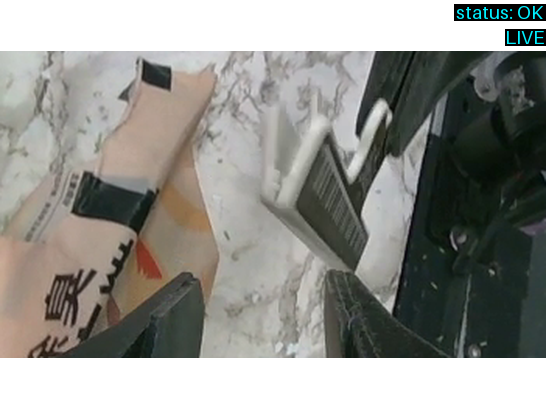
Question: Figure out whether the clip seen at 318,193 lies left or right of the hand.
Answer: right

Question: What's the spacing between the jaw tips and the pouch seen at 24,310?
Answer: 5.4 in

